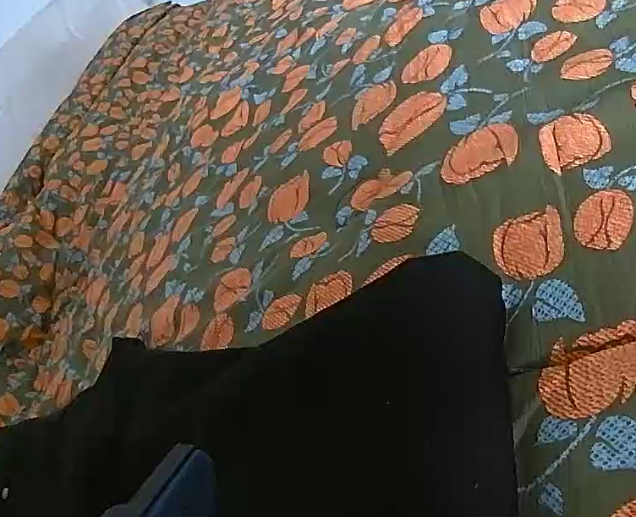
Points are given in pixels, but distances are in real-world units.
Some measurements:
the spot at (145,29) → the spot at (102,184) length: 79.1 centimetres
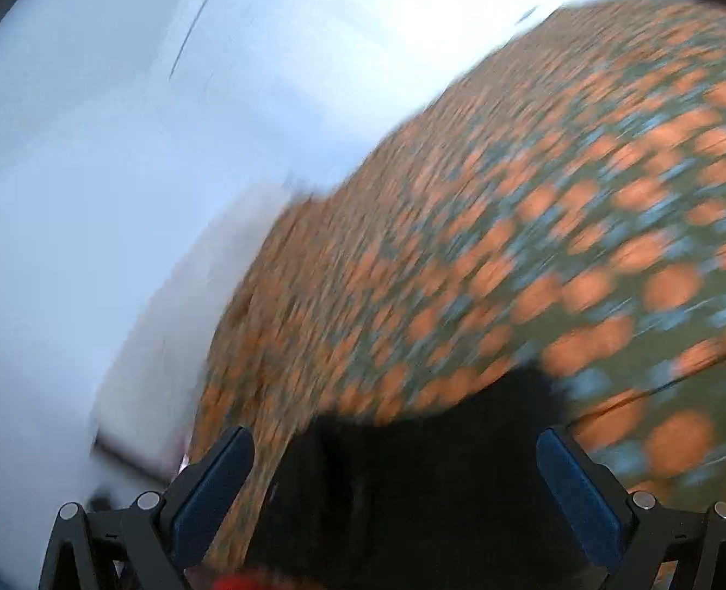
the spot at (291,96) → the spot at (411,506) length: 261.0 centimetres
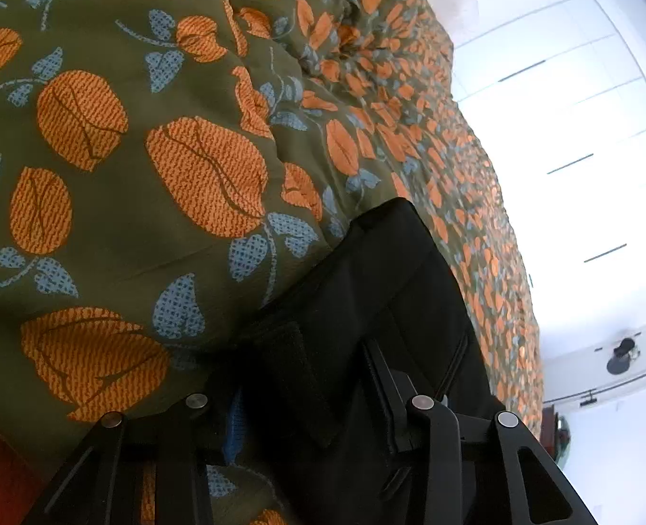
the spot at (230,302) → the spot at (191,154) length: 5.3 centimetres
